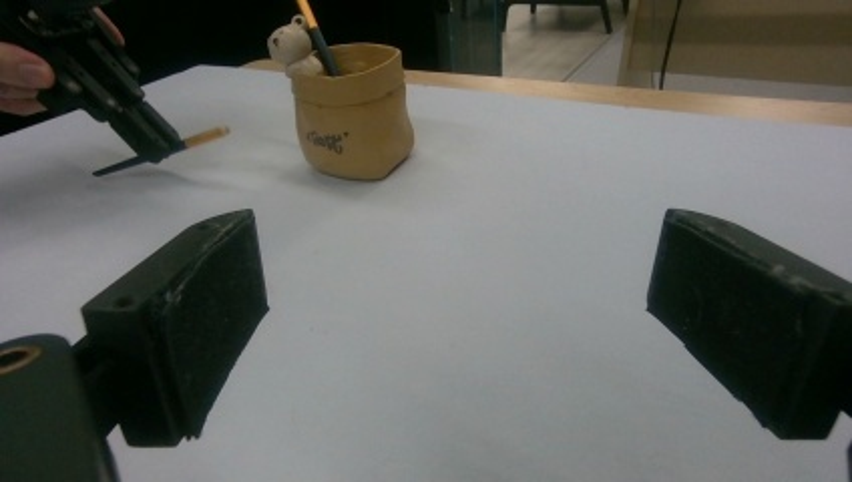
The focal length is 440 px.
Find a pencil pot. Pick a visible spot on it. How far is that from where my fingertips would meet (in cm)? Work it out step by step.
Where the fingertips would meet: at (459, 266), depth ≈ 11.2 cm
Pencil pot: at (352, 123), depth ≈ 28.7 cm
Forward = object depth - fingertip depth = 28.7 - 11.2 = 17.5 cm
Right of the fingertips ≈ -5.7 cm
Down from the fingertips ≈ -8.4 cm
Straight-line distance = sqrt(forward^2 + right^2 + down^2) = sqrt(17.5^2 + (-5.7)^2 + (-8.4)^2) = 20.2 cm
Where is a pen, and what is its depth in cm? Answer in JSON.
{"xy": [320, 45], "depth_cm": 29.4}
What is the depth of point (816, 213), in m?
0.229
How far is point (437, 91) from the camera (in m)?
0.449
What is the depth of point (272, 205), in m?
0.306
